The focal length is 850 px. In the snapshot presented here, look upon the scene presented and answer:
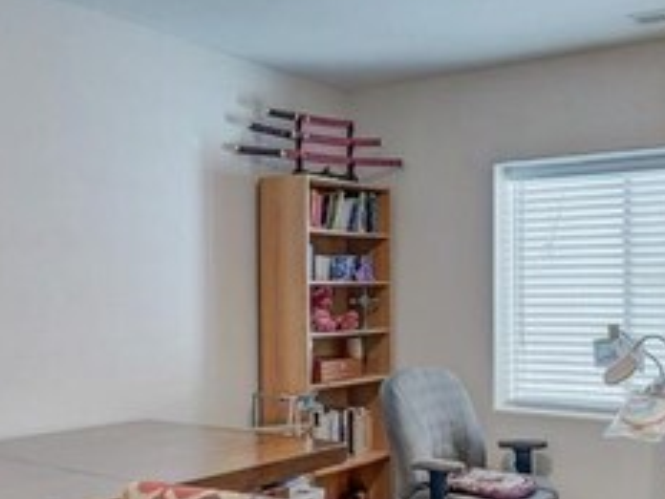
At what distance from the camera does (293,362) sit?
158 inches

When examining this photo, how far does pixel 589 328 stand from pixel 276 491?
1.78m

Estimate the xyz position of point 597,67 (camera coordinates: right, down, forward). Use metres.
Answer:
(1.24, -0.84, 3.83)

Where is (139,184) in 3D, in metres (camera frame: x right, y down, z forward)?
(-0.78, -0.26, 3.72)

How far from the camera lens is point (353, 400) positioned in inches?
177

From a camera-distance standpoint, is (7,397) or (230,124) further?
(230,124)

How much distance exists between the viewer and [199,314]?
3.94 meters

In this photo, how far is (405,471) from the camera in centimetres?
351

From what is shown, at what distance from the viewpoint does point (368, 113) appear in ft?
15.3

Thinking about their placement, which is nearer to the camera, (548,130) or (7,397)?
(7,397)

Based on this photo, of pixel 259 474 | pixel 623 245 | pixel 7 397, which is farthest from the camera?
pixel 623 245

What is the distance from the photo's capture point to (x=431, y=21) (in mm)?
3526

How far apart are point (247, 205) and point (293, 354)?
2.47ft

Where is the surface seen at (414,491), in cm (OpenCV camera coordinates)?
(36, 103, 352)

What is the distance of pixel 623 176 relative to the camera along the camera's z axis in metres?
3.84

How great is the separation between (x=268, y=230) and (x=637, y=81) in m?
1.86

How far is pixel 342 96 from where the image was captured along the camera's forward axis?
471 cm

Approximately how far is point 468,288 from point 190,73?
5.42ft

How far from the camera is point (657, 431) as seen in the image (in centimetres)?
313

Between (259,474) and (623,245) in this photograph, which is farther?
(623,245)

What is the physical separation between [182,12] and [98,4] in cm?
31

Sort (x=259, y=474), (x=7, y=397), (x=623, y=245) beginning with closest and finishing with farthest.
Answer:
1. (x=259, y=474)
2. (x=7, y=397)
3. (x=623, y=245)

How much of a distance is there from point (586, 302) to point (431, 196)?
0.98m
